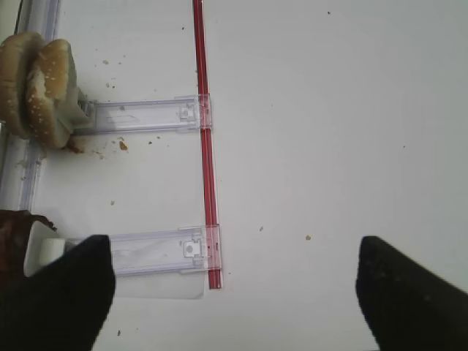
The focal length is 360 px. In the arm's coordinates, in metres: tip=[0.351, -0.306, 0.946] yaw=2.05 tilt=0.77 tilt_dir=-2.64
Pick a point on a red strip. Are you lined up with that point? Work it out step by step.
Red strip: at (207, 146)
Going straight down, the gripper lands at: (238, 293)
Error right in the image ≈ -0.031 m
Error up in the image ≈ 0.136 m
Image right, in the arm's axes = (cos(yaw), sin(yaw)) = (cos(2.05), sin(2.05)) = (-0.461, 0.887)
Image up, in the arm's axes = (-sin(yaw), cos(yaw)) = (-0.887, -0.461)
Move = error right × image right + error up × image up = -0.031 × (-0.461, 0.887) + 0.136 × (-0.887, -0.461) = (-0.106, -0.090) m
Target = tip + move = (0.351, -0.306) + (-0.106, -0.090) = (0.245, -0.396) m
Distance to move = √((-0.106)² + (-0.090)²) = 0.139 m
Lined up (within 0.02 m)? 0.139 ≥ 0.02, so no
